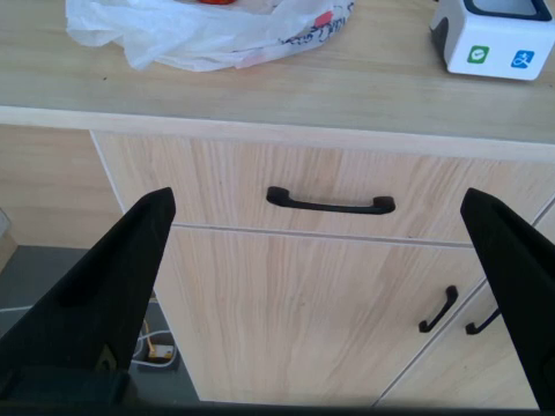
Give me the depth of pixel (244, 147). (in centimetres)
Estimated at 36 centimetres.
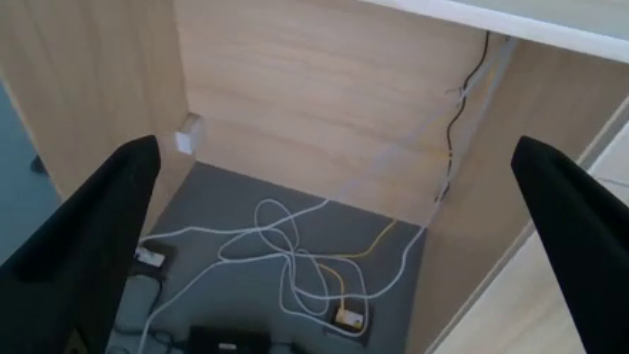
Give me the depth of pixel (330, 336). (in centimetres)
Estimated at 120 centimetres.
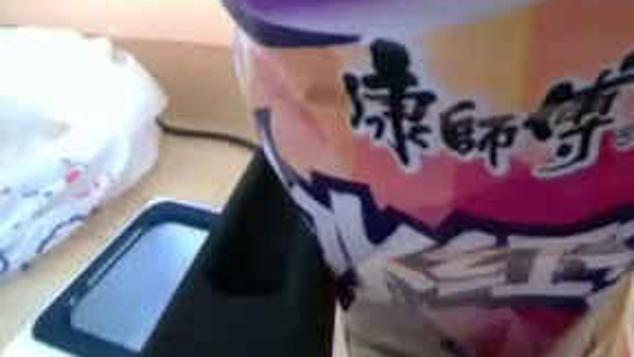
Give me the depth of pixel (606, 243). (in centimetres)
Estimated at 8 centimetres.
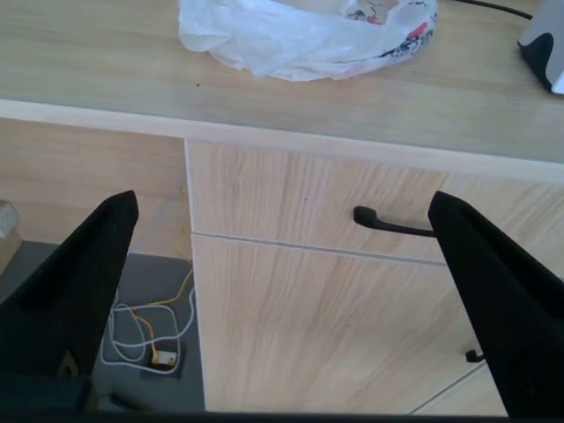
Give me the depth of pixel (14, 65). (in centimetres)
Estimated at 35 centimetres.
